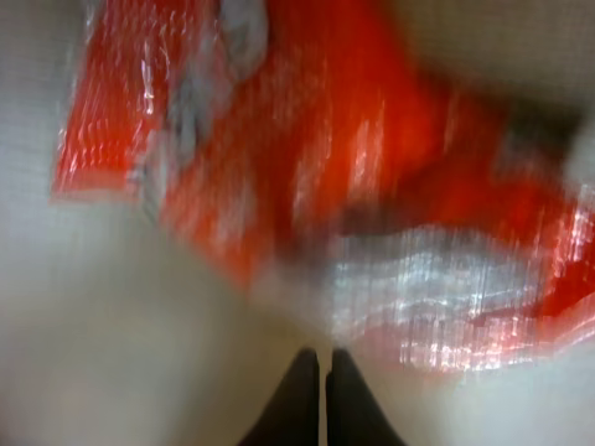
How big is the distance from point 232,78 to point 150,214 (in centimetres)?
8.0

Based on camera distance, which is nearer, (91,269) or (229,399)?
(91,269)

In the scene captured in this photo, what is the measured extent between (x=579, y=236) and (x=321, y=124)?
0.299 ft

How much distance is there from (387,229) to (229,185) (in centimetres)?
5.7

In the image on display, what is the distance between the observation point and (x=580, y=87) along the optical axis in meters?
0.11

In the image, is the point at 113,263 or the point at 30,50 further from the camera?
the point at 113,263

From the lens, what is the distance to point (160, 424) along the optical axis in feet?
0.95

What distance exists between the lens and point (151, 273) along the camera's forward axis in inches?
7.80

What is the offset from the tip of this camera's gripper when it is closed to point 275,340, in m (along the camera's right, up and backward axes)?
(-0.016, -0.025, -0.110)

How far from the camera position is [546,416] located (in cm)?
19.2

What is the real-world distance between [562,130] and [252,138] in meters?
0.10

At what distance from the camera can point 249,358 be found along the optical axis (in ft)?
0.72

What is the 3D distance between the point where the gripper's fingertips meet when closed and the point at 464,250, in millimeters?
70

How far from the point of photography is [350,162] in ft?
0.42

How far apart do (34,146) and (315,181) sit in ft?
0.40

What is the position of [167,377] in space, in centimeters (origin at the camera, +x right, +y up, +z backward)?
(-7.8, -9.4, -24.9)

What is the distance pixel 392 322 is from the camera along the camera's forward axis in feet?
0.54

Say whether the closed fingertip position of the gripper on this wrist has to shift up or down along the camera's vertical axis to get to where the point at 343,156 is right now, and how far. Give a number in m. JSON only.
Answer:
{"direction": "up", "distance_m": 0.056}

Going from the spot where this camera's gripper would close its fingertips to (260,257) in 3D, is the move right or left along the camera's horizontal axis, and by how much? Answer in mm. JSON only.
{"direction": "left", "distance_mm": 19}

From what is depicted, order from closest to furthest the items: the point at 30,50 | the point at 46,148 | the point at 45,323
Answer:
the point at 30,50, the point at 46,148, the point at 45,323

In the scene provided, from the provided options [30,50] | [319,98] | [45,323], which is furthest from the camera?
[45,323]

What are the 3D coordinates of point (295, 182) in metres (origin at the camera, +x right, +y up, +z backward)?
(0.000, 0.014, -0.136)

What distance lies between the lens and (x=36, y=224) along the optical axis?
197mm

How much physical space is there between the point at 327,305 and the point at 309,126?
80 millimetres

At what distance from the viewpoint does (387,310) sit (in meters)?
0.16

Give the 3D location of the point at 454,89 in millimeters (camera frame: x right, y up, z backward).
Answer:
(47, 40, -117)

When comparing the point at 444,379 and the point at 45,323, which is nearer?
the point at 444,379
